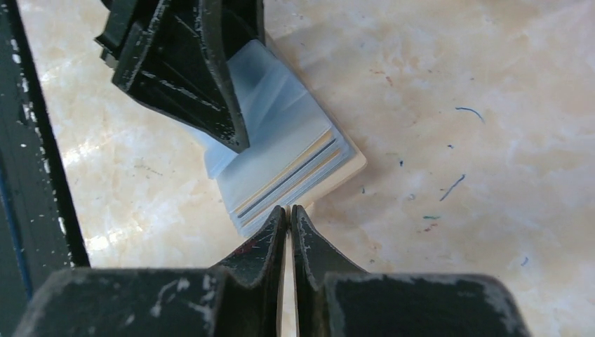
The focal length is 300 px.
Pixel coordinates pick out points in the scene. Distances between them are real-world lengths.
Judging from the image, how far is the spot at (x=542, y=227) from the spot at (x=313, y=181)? 15.7 cm
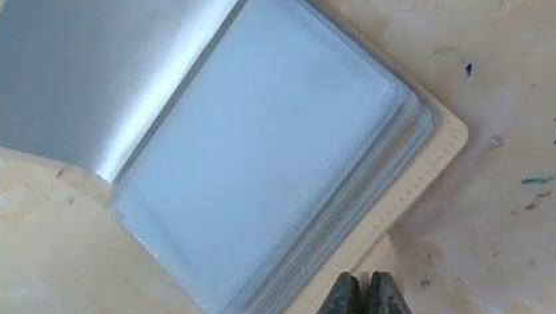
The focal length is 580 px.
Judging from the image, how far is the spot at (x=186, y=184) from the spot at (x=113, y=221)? 4.5 cm
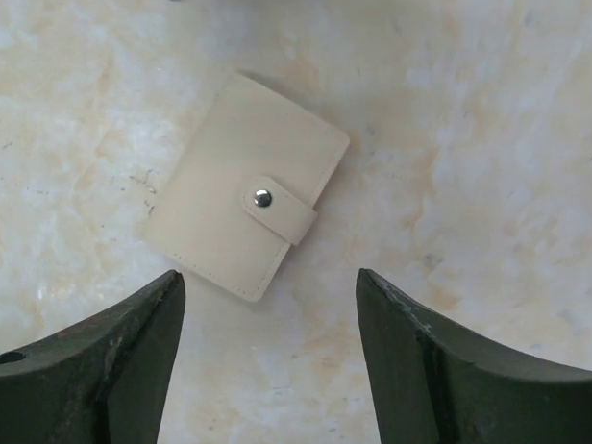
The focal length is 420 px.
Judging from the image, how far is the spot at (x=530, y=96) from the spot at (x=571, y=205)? 7.2 cm
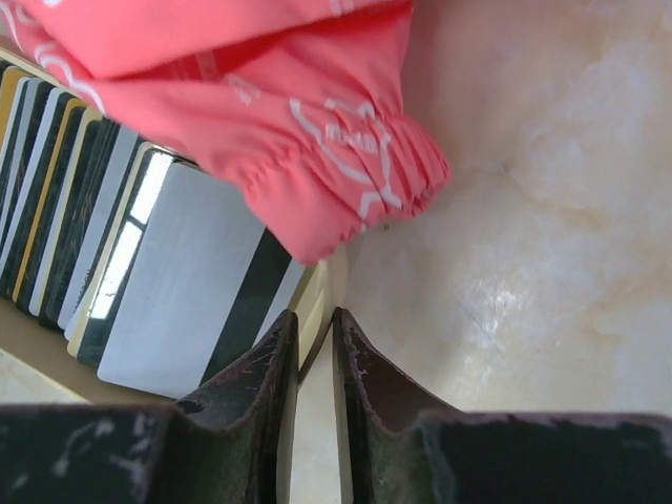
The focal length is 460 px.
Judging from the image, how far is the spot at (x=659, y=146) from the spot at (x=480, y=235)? 6.2 cm
